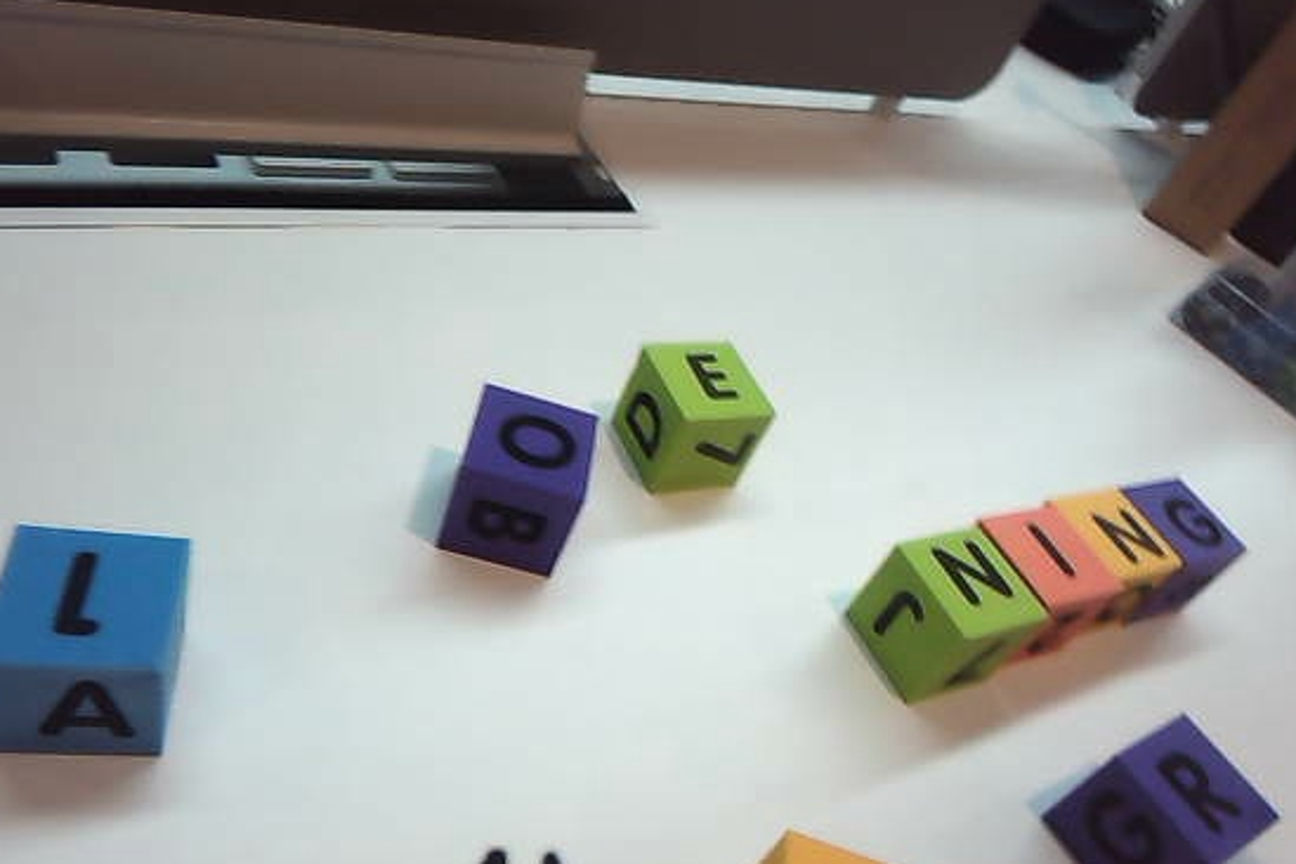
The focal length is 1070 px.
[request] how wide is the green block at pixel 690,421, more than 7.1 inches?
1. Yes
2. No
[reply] 2
